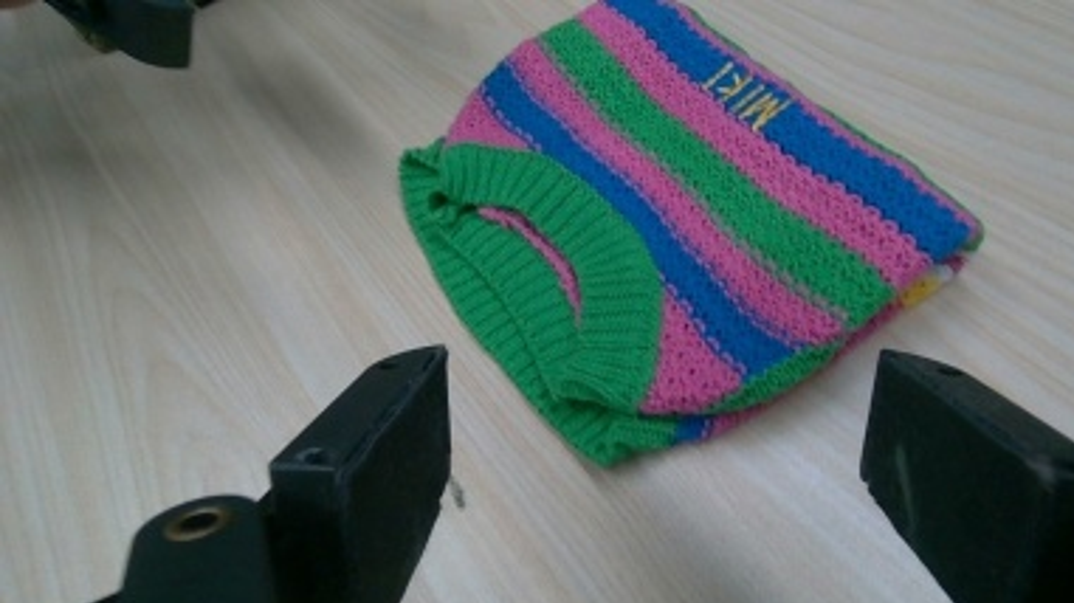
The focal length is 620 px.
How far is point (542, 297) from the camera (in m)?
0.192
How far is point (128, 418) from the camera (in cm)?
19.9
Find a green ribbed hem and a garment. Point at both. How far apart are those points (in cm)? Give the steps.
Green ribbed hem: at (579, 359), depth ≈ 17.3 cm
Garment: at (675, 232), depth ≈ 18.7 cm
Difference in the image plane ≈ 4.8 cm
Depth difference = 18.7 − 17.3 = 1.4 cm
Straight-line distance = √(difference in the image plane² + depth difference²) = √(4.8² + 1.4²) = 5.0 cm
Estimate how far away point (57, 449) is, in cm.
19.6
